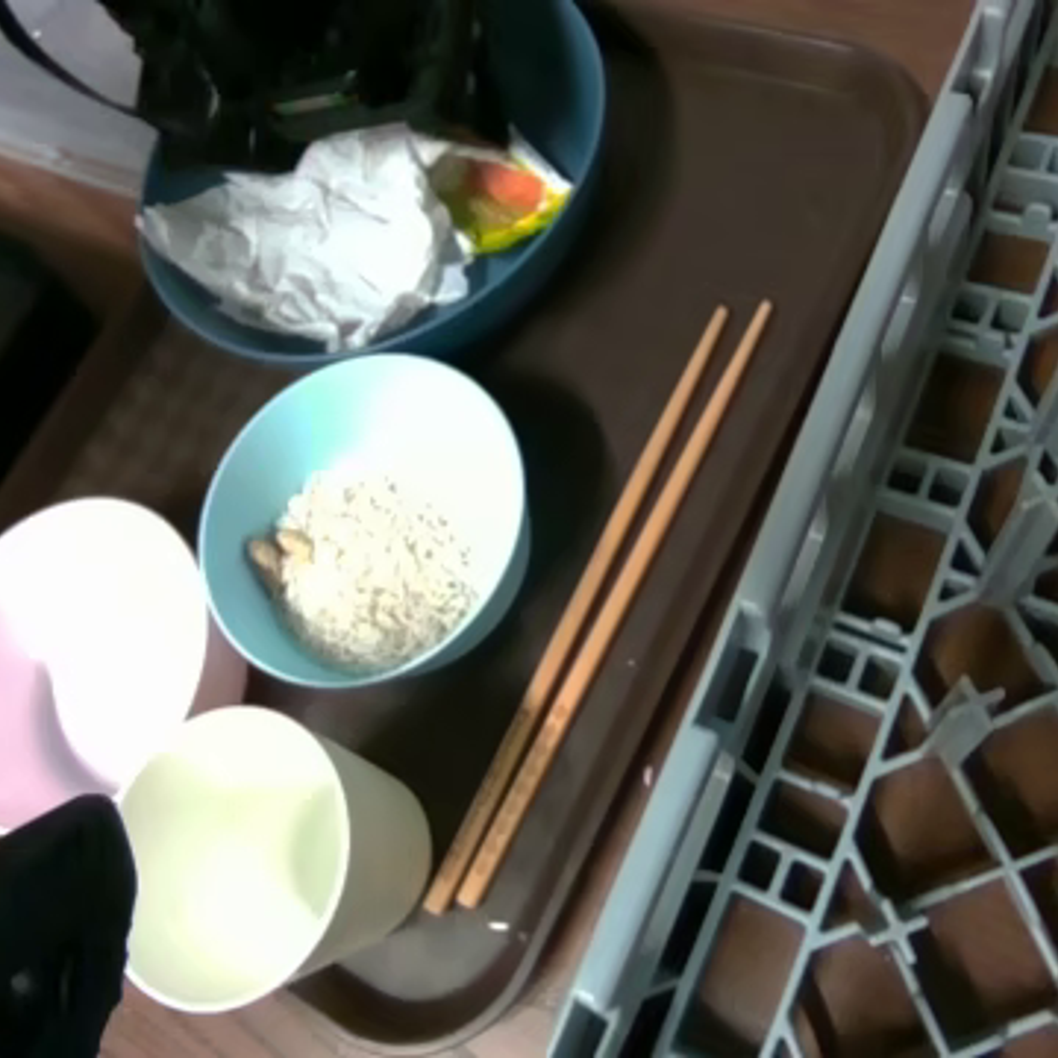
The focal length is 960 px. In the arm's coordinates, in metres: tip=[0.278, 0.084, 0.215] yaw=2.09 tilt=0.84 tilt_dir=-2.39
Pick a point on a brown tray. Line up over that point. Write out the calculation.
Brown tray: pixel (759, 119)
Going straight down, the gripper lands at: (759, 897)
Error right in the picture ~ 0.018 m
Error up in the picture ~ 0.301 m
Picture right, in the arm's axes = (cos(yaw), sin(yaw)) = (cos(2.09), sin(2.09)) = (-0.496, 0.868)
Picture up, in the arm's axes = (-sin(yaw), cos(yaw)) = (-0.868, -0.496)
Move = error right * picture right + error up * picture up = 0.018 * (-0.496, 0.868) + 0.301 * (-0.868, -0.496) = (-0.270, -0.134) m
Goal = tip + move = (0.278, 0.084) + (-0.270, -0.134) = (0.008, -0.050) m
Length of the move = sqrt((-0.270)**2 + (-0.134)**2) = 0.301 m
Lined up already (within 0.02 m)? 0.301 >= 0.02, so no
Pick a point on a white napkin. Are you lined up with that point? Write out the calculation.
White napkin: pixel (321, 248)
Going straight down, the gripper lands at: (759, 897)
Error right in the picture ~ -0.161 m
Error up in the picture ~ 0.248 m
Picture right, in the arm's axes = (cos(yaw), sin(yaw)) = (cos(2.09), sin(2.09)) = (-0.496, 0.868)
Picture up, in the arm's axes = (-sin(yaw), cos(yaw)) = (-0.868, -0.496)
Move = error right * picture right + error up * picture up = -0.161 * (-0.496, 0.868) + 0.248 * (-0.868, -0.496) = (-0.135, -0.263) m
Goal = tip + move = (0.278, 0.084) + (-0.135, -0.263) = (0.143, -0.179) m
Length of the move = sqrt((-0.135)**2 + (-0.263)**2) = 0.296 m
Lined up (within 0.02 m)? 0.296 >= 0.02, so no
